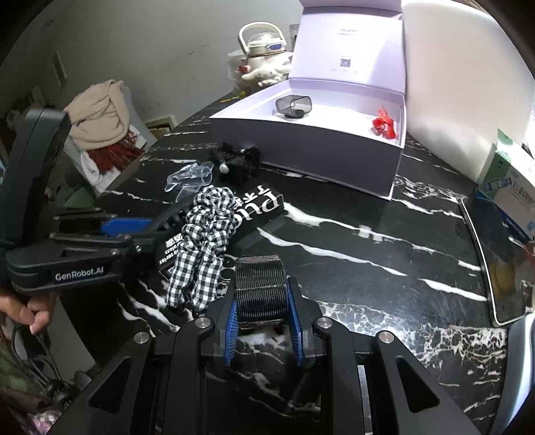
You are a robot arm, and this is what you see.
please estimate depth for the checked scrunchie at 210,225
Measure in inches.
5.4 in from the camera.
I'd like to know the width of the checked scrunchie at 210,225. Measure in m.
0.030 m wide.
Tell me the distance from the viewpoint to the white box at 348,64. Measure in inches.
10.2 in, roughly.
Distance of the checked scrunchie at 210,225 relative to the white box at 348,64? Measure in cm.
Estimated: 36.9 cm.
